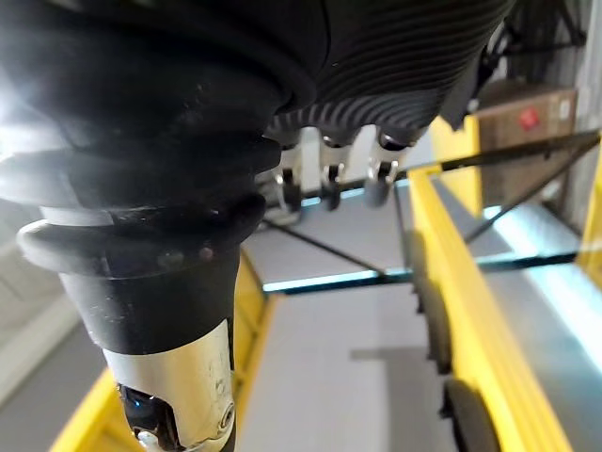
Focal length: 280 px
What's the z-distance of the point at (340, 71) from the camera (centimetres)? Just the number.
7.1

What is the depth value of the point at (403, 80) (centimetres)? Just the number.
7.8

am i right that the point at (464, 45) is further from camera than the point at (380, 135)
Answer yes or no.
No

